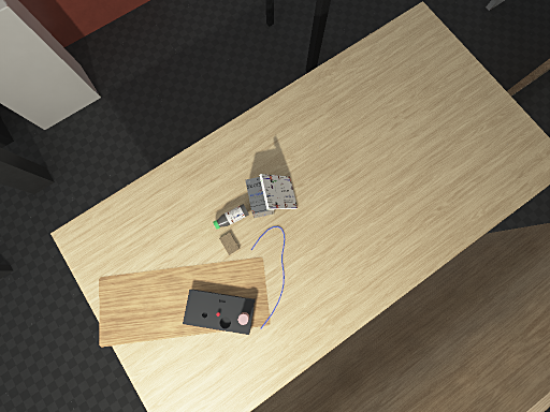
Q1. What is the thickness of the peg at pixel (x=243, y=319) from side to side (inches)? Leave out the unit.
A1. 1.2

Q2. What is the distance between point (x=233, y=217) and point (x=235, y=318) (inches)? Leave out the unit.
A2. 12.6

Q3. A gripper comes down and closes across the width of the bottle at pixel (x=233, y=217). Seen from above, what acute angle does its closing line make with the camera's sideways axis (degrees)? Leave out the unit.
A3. 62

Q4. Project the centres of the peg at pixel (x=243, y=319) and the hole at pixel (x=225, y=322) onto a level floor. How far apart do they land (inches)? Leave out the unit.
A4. 2.5

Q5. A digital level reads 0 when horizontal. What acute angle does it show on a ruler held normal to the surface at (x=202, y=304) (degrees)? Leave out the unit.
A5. 90

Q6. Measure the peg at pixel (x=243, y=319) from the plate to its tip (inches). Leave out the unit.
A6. 1.6

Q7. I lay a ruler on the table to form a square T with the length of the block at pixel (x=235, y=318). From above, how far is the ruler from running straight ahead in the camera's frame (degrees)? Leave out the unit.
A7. 9

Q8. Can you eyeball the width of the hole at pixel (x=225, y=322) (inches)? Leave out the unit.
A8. 1.4

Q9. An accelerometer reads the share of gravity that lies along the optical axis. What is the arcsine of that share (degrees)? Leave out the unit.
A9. 78

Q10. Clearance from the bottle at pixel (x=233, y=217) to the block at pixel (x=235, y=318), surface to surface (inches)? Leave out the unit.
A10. 8.0

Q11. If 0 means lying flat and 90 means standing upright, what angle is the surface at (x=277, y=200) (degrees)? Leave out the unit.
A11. 45

